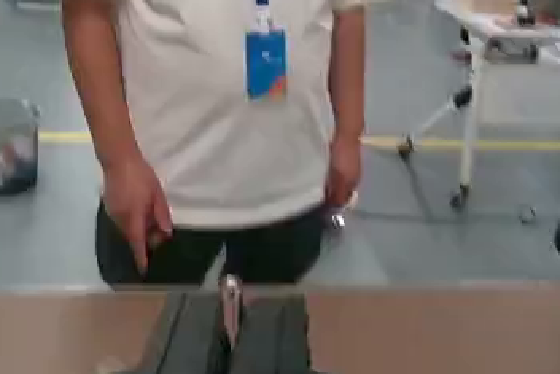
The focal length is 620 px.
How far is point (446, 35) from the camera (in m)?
5.104
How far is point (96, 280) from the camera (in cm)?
187.4
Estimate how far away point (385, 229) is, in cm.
231.1
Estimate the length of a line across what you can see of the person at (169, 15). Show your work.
True size: about 45.2 cm
Endpoints: (62, 15), (365, 15)
Size in the image = 365 - 62 = 303 px
